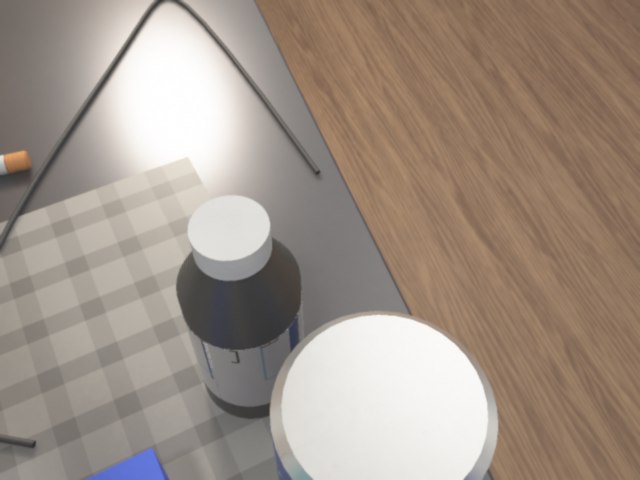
[request] The bottle at <239, 303> — depth in mm? Leave out the unit.
[reply] 271
[request] How far away does the point at <193, 334> sit from the point where this was shot in mm? Leave out the unit.
[reply] 293
[request] In this picture, how far from the camera is the point at <429, 365> in mm? Leave out the unit.
[reply] 239
[request] Looking at this photo, is the point at <111, 37> or the point at <392, 157> farther from where the picture was taken?
[reply] point at <392, 157>
